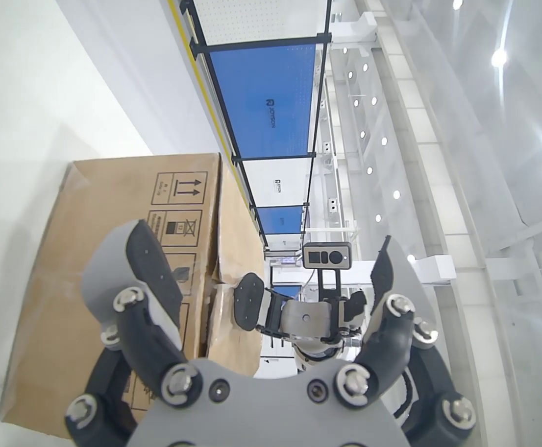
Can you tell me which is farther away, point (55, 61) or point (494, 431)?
point (494, 431)
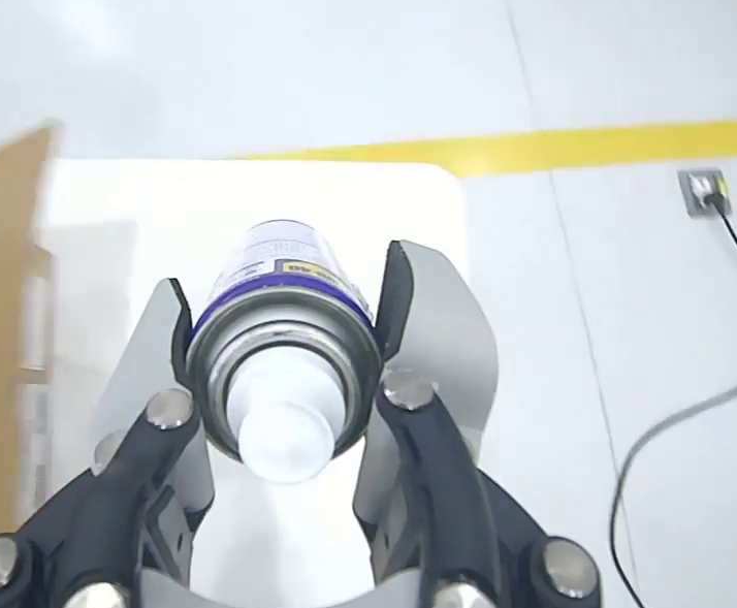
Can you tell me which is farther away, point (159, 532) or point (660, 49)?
point (660, 49)
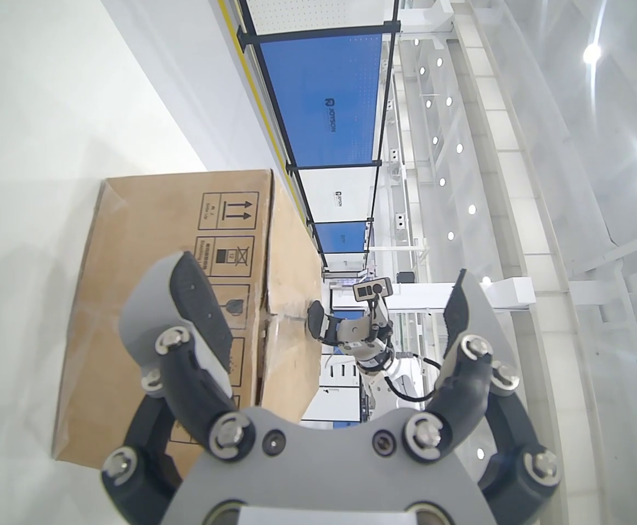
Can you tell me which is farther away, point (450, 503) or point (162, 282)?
point (162, 282)
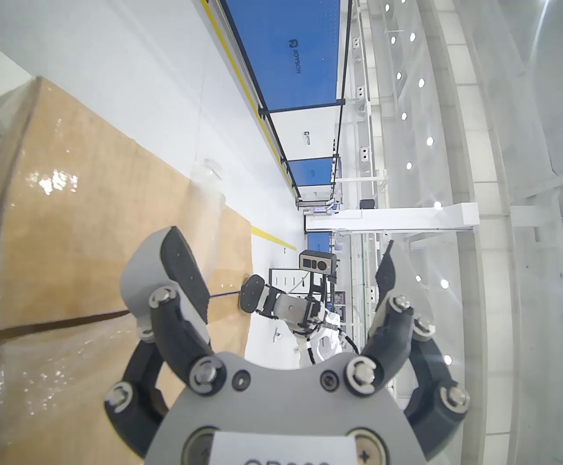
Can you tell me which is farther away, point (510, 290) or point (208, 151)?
point (510, 290)
